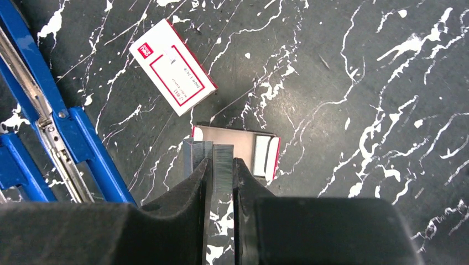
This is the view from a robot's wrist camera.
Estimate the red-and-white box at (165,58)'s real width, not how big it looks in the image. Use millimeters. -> approx. 39 mm
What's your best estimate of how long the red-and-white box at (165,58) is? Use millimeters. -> approx. 69 mm
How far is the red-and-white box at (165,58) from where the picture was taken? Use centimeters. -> approx. 19.3 cm
